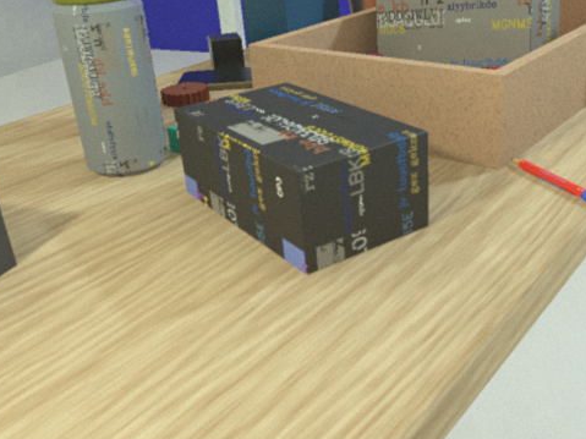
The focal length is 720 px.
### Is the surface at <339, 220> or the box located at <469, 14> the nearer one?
The surface at <339, 220>

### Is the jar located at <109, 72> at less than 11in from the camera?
No

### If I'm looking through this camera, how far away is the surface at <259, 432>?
Approx. 12.3in

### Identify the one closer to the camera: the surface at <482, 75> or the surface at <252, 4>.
The surface at <482, 75>

